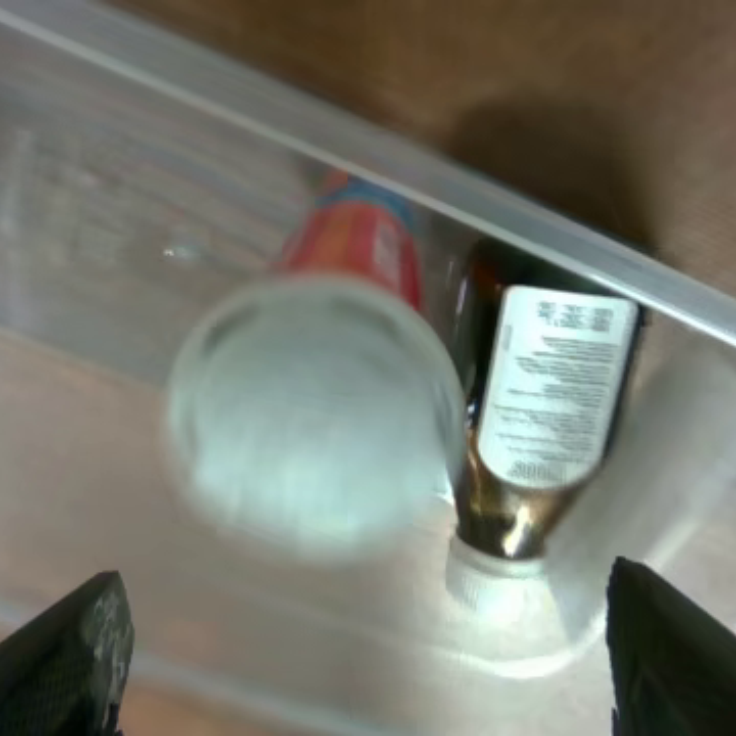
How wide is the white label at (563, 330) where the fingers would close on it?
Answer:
Approximately 1.4 inches.
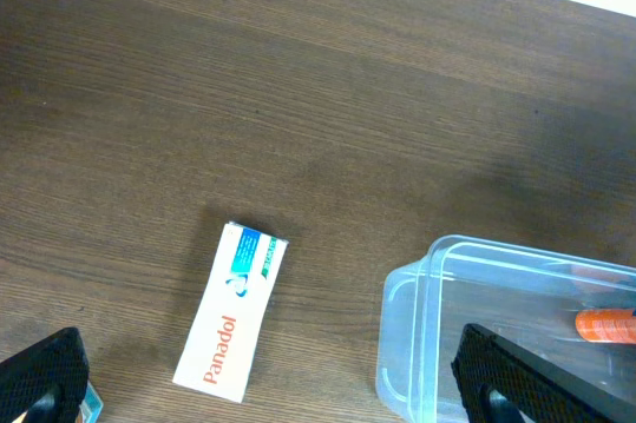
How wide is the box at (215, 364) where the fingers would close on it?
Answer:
Approximately 1.8 inches.
